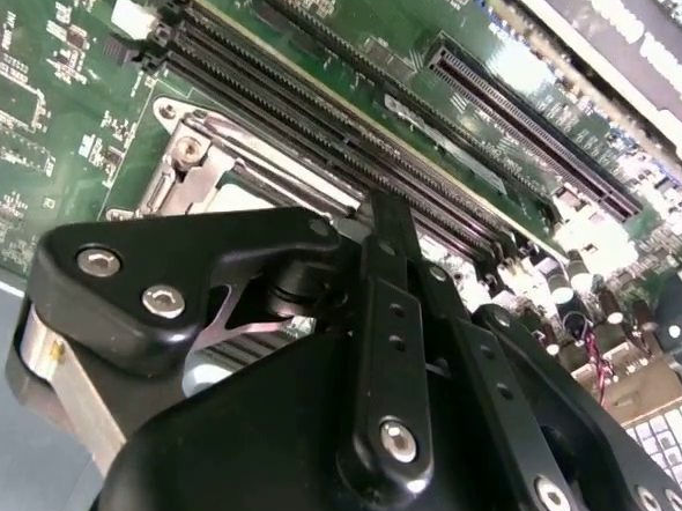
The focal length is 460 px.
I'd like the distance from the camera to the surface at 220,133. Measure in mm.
The distance between the lens and the surface at 220,133 is 154 millimetres.

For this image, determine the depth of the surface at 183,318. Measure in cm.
The surface at 183,318 lies at roughly 7.2 centimetres from the camera.

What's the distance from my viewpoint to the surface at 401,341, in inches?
The surface at 401,341 has a depth from the camera of 3.3 inches.

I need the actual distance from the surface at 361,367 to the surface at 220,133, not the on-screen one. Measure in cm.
The distance separating the surface at 361,367 and the surface at 220,133 is roughly 10.9 centimetres.

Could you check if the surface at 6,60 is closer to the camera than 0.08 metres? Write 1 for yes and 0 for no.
0

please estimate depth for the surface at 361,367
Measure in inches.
From the viewpoint of this photo, the surface at 361,367 is 2.9 inches away.

